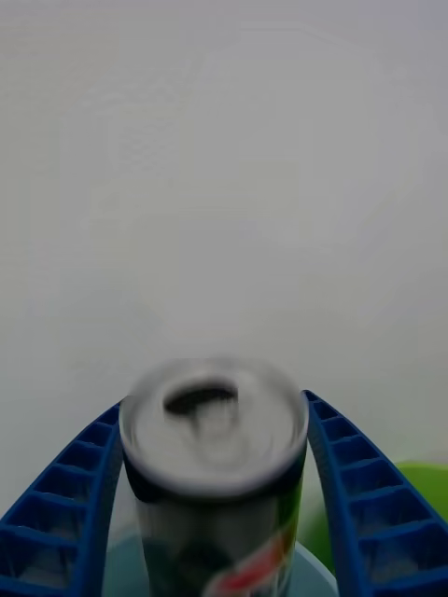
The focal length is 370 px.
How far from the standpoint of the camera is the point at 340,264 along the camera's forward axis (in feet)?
0.711

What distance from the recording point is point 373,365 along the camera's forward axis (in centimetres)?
24.8

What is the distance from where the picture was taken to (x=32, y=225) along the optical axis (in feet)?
0.580

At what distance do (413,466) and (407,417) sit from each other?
0.045m

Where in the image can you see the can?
(215,456)

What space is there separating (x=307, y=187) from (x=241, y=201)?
0.126 feet

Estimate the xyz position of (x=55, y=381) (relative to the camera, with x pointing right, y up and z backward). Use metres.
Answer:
(-0.090, -0.044, -0.196)

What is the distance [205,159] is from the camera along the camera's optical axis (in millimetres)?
189

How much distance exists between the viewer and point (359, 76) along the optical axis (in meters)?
0.197

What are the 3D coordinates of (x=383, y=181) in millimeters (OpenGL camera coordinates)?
(92, 68, -209)

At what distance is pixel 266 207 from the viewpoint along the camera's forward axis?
19.9 cm

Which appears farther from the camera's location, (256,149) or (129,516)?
(129,516)

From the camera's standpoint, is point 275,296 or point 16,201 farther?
point 275,296

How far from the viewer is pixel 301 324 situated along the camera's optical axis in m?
0.223

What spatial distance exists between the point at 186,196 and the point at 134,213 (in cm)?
2.8

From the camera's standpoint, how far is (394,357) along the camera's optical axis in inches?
9.85

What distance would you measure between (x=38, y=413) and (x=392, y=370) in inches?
8.88
